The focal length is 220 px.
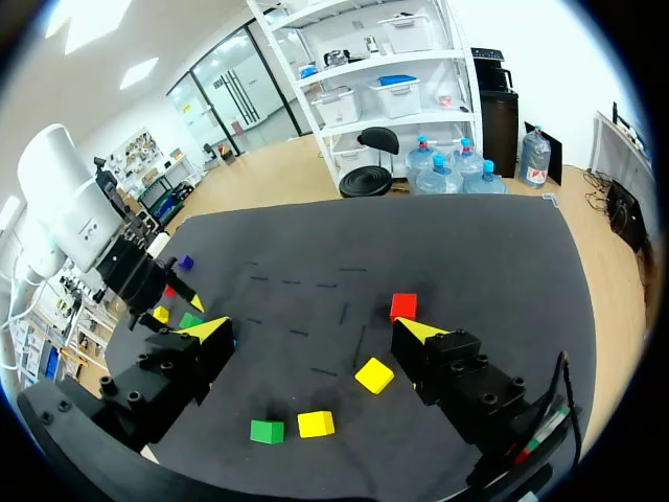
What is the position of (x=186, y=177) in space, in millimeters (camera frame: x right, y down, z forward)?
(-2710, -1348, 3778)

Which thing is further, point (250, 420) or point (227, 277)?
point (227, 277)

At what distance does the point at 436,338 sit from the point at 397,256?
26.5 cm

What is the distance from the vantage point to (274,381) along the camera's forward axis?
0.843ft

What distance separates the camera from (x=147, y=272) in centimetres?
20.5

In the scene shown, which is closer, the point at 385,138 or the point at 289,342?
the point at 289,342

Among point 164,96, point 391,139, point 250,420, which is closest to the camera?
point 250,420

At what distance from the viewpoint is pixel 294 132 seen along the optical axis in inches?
131.06

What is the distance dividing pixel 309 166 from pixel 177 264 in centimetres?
208.9

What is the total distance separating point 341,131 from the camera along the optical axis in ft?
4.505

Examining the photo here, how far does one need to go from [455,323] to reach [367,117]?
4.750ft

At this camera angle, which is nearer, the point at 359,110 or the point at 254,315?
the point at 254,315

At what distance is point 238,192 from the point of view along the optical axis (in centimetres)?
268.9

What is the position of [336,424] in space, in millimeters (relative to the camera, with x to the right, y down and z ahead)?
(19, 211, 193)

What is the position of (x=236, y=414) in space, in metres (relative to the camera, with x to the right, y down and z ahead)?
(-0.120, 0.248, 0.231)

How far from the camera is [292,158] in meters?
2.799

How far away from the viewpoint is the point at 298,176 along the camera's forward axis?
2.359m

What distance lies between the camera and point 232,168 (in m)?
3.546

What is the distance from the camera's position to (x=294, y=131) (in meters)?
3.320

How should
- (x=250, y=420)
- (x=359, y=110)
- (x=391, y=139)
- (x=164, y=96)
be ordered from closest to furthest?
(x=250, y=420) < (x=391, y=139) < (x=359, y=110) < (x=164, y=96)

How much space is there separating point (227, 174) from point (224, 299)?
142.91 inches

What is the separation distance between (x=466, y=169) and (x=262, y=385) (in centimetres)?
123.0

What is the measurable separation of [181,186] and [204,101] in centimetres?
170.4
